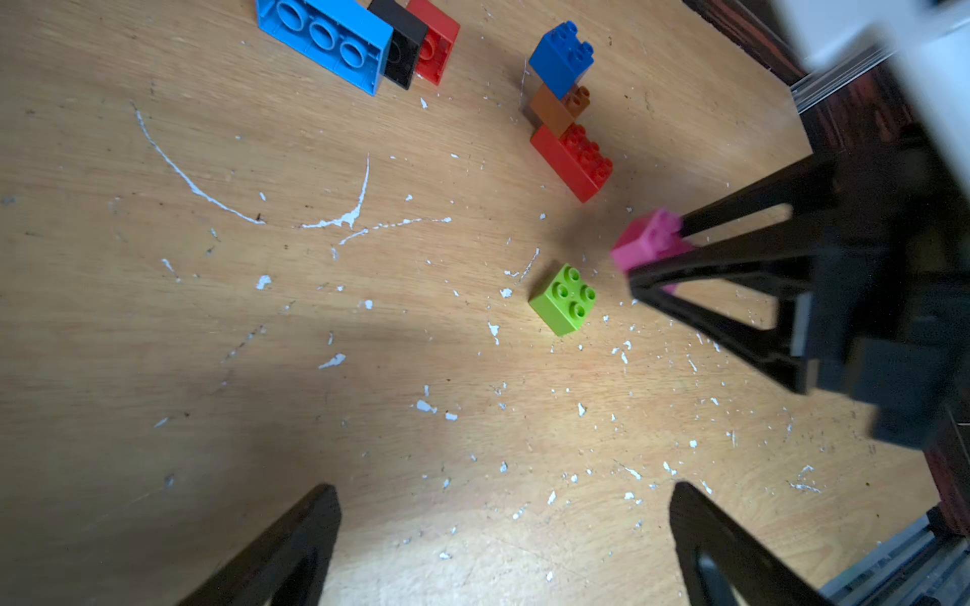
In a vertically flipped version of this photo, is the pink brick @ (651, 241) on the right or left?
right
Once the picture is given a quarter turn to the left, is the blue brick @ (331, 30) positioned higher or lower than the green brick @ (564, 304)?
lower
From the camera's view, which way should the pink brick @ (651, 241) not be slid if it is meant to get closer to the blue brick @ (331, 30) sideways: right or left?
right
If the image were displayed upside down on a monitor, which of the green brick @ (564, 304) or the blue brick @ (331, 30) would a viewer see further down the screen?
the blue brick
